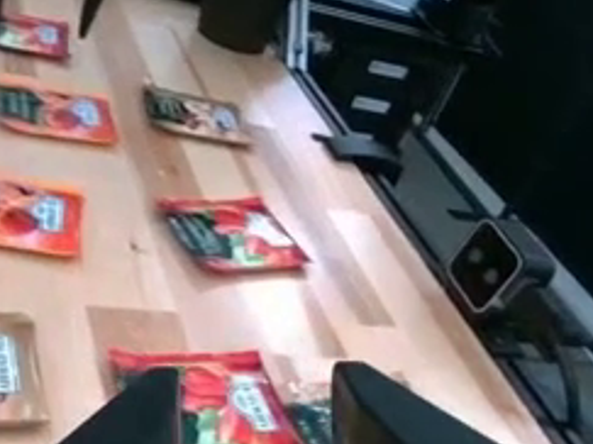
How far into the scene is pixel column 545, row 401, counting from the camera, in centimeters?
I'd estimate 43.9 centimeters.
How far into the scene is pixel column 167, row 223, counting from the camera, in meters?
Somewhere near 0.442 meters.
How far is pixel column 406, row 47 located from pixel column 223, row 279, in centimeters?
About 51.7 centimeters.
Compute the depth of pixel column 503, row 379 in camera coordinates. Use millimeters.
Its depth is about 444 millimeters.
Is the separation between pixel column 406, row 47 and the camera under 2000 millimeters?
Yes.
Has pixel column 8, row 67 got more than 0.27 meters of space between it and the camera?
Yes.
